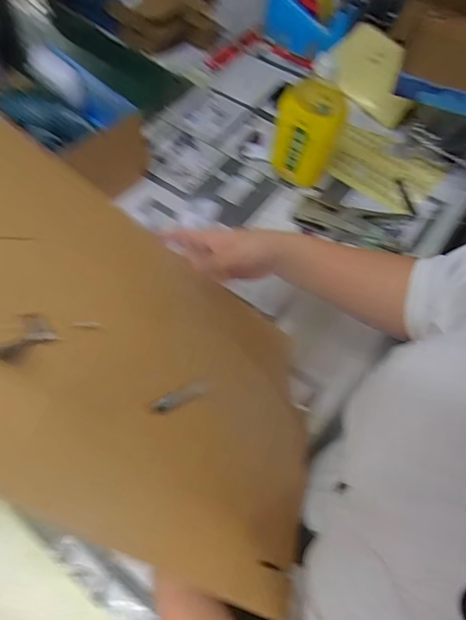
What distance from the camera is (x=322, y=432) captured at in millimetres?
493

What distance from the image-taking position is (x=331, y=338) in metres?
0.54

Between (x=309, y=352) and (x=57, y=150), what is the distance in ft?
1.90

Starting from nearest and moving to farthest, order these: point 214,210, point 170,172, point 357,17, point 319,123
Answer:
1. point 319,123
2. point 214,210
3. point 170,172
4. point 357,17

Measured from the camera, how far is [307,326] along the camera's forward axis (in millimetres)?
559

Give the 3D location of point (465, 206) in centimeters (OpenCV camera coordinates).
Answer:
(40.6, -18.0, 67.8)

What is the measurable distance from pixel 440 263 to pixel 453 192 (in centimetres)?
40.1

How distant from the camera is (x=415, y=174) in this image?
2.307 ft

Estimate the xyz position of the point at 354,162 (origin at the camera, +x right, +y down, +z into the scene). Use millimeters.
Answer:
(224, -272, 719)

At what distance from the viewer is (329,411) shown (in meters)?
0.50

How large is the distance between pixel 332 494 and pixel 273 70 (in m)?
0.89

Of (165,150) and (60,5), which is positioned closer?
(165,150)

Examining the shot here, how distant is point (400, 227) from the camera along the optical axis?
2.133ft

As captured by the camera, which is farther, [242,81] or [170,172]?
[242,81]

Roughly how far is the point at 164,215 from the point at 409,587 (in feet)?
1.98

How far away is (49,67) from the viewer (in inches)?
26.94

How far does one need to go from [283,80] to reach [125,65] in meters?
0.36

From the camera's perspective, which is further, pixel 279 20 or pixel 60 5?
pixel 60 5

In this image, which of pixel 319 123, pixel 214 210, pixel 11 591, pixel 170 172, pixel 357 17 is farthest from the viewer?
pixel 357 17

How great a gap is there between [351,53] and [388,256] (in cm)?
60.6

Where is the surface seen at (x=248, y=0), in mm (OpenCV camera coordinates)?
(41, -791, 1006)

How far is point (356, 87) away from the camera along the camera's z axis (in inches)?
30.65

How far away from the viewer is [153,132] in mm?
758
